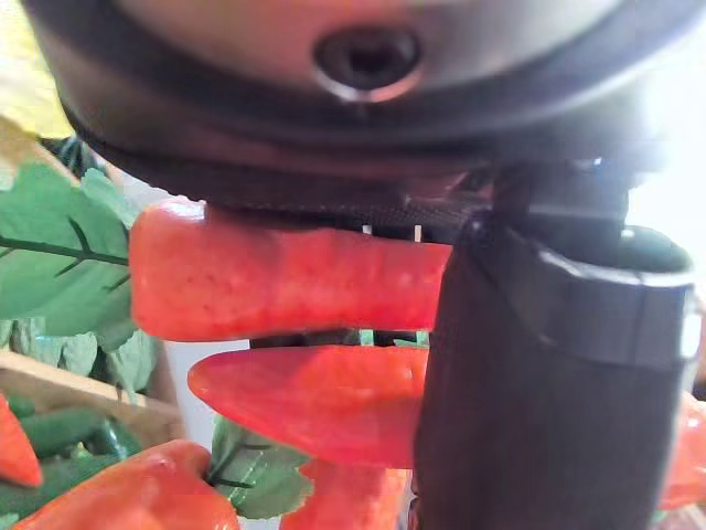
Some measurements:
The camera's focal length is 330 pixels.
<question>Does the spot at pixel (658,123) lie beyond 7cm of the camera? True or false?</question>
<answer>False</answer>
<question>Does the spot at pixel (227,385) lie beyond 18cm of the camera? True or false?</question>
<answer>False</answer>
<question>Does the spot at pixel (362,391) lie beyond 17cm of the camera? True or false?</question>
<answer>False</answer>
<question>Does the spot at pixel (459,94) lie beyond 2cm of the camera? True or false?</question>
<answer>True</answer>
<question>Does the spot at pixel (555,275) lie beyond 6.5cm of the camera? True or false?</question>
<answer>False</answer>
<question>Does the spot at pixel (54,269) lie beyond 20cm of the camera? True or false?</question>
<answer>False</answer>
